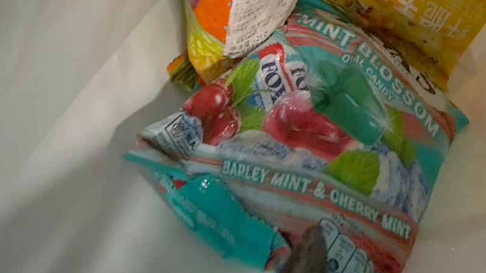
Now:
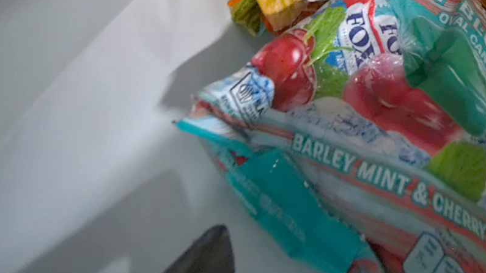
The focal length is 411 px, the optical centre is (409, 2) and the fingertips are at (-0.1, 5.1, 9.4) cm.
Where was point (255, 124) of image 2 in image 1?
[189, 156]
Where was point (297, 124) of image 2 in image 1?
[225, 153]
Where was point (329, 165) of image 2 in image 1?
[250, 180]
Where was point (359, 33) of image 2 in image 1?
[273, 77]
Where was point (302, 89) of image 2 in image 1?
[228, 125]
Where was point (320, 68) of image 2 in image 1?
[242, 108]
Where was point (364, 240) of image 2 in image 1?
[276, 230]
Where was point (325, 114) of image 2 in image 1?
[247, 142]
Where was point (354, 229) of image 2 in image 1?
[268, 224]
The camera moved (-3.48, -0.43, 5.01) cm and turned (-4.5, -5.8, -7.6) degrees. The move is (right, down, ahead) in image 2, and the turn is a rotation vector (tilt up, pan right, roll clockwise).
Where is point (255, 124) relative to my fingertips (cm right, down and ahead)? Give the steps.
Match in image 1: (189, 156)
Lens distortion: small, but non-square pixels can throw off triangulation
Estimated depth ≈ 13.0 cm
Right of the camera ≈ -4.8 cm
Down from the camera ≈ 3.6 cm
From the fingertips = (right, down, depth) - fingertips = (-4.8, 3.6, 13.0) - (-0.1, 5.1, 9.4) = (-4.7, -1.5, 3.6) cm
Would the fingertips close on that exact spot? no
